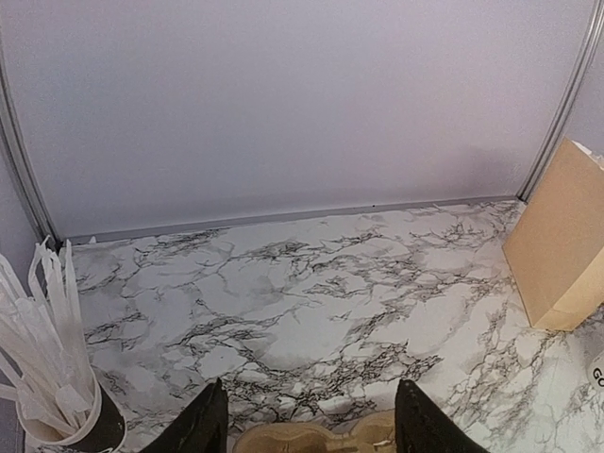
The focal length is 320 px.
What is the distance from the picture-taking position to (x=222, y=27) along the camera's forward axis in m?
0.36

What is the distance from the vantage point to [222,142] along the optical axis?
47.4 centimetres

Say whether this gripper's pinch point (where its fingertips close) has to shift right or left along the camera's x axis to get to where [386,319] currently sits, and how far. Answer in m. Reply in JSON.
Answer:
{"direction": "right", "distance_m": 0.111}

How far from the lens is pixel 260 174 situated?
20.96 inches

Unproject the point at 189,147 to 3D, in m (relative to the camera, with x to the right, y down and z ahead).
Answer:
(-0.185, -0.132, 0.460)

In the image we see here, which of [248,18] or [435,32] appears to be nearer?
[248,18]

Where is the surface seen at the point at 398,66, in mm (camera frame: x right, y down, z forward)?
(152, -278, 470)

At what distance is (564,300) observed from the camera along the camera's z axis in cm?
38.6

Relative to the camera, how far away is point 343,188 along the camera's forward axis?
60.8 centimetres

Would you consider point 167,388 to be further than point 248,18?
No

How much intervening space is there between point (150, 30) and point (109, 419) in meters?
0.46

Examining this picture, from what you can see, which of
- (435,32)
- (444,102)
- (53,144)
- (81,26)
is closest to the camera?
(81,26)

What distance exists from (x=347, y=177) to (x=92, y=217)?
476mm

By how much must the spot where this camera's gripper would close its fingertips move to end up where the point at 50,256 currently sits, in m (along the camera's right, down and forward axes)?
(-0.176, -0.037, 0.075)

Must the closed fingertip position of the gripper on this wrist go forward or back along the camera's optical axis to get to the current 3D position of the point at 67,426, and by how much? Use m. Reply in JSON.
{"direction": "forward", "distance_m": 0.076}

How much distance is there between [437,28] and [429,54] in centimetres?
4.9

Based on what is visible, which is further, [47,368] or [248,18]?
[248,18]

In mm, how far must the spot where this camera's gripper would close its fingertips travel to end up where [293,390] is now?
280

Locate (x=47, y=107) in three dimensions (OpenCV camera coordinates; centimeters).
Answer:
(-38.0, -18.4, 33.3)

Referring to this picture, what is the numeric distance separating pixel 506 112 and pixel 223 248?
2.213 ft

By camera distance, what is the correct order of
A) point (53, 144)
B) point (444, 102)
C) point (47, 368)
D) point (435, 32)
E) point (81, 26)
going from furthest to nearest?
point (444, 102) → point (435, 32) → point (53, 144) → point (81, 26) → point (47, 368)

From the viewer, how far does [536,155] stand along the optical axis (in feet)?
2.42

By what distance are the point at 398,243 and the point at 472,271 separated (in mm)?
149

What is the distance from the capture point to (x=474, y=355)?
395mm

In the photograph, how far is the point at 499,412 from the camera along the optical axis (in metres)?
0.33

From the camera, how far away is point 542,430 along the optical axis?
11.77 inches

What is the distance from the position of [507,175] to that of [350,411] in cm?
74.6
